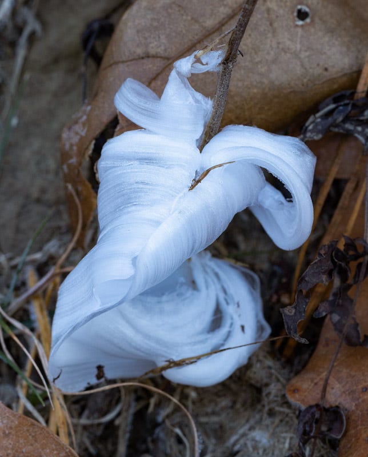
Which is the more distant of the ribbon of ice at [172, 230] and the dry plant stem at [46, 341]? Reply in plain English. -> Depth comparison of the ribbon of ice at [172, 230] and the dry plant stem at [46, 341]: the farther is the dry plant stem.
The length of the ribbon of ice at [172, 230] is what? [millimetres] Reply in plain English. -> The physical length of the ribbon of ice at [172, 230] comes to roughly 94 millimeters.
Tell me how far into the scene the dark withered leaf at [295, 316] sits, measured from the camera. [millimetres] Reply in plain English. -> The camera sees the dark withered leaf at [295, 316] at a depth of 225 millimeters.
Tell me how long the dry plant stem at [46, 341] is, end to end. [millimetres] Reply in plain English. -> The estimated length of the dry plant stem at [46, 341] is 61 millimeters.
